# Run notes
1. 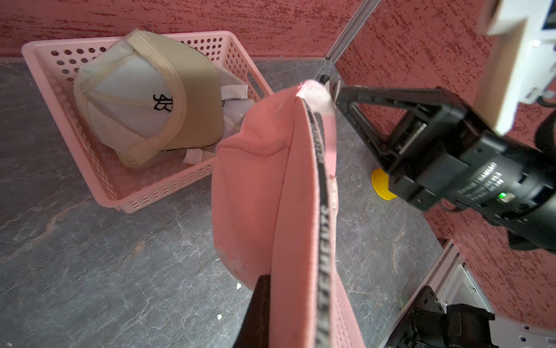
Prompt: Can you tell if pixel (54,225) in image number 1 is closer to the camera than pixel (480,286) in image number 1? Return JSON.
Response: {"answer": true}

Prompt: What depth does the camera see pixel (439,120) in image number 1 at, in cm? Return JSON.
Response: {"answer_cm": 14.4}

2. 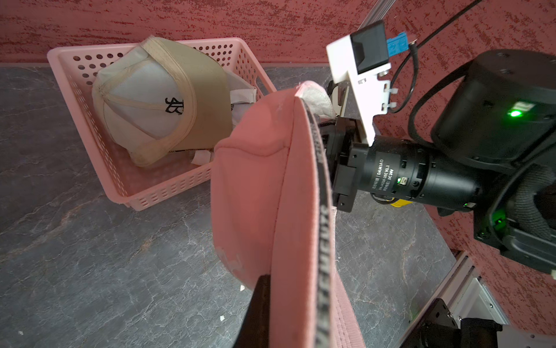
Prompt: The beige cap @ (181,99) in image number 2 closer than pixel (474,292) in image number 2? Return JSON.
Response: {"answer": true}

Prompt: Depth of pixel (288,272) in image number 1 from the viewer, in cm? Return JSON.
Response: {"answer_cm": 6.3}

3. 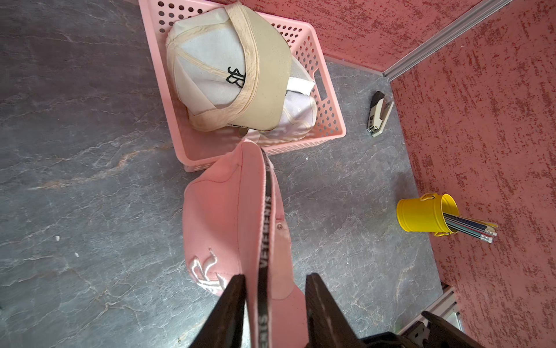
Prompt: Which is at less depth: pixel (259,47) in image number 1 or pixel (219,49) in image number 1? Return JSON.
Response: {"answer": "pixel (219,49) in image number 1"}

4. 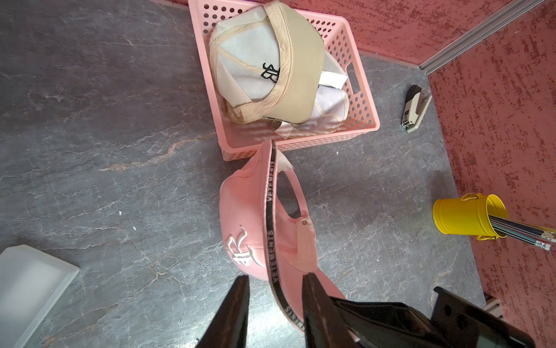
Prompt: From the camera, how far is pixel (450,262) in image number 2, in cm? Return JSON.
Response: {"answer_cm": 56.3}

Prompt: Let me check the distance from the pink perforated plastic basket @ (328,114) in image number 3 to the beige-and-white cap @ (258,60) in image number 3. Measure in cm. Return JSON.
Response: {"answer_cm": 18.9}

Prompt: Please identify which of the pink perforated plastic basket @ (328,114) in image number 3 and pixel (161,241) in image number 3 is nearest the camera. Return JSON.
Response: {"answer": "pixel (161,241) in image number 3"}

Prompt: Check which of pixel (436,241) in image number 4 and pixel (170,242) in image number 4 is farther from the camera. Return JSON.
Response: {"answer": "pixel (436,241) in image number 4"}

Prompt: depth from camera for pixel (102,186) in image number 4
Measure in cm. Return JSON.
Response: {"answer_cm": 28.7}

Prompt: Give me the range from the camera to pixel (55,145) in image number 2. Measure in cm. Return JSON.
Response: {"answer_cm": 31.3}

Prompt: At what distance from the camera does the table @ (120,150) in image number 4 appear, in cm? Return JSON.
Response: {"answer_cm": 30.4}

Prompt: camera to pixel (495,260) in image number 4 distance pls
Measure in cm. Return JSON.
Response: {"answer_cm": 58.3}

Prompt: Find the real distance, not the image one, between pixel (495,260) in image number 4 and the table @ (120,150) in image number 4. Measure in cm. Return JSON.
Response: {"answer_cm": 98.3}

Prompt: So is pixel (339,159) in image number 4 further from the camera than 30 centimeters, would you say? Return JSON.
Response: {"answer": true}

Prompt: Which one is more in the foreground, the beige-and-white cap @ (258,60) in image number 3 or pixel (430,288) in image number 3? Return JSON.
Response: {"answer": "beige-and-white cap @ (258,60) in image number 3"}

